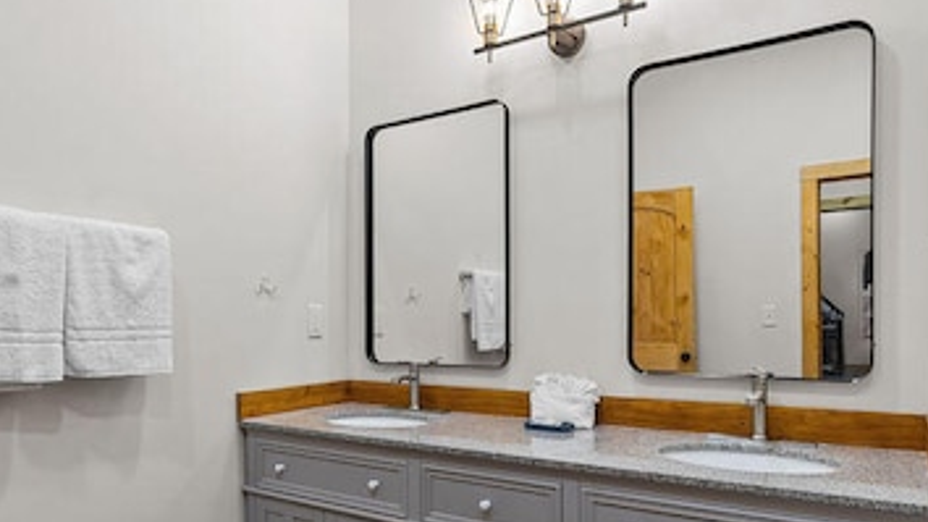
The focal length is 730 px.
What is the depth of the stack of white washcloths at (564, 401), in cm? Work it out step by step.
Edges: (529, 399), (600, 399)
Physical size ≈ 21.2 cm
Size in pixels = 600 - 529 = 71 px
Distance from the camera = focal length * physical size / size in pixels = 730 * 21.2 / 71 = 218.0 cm
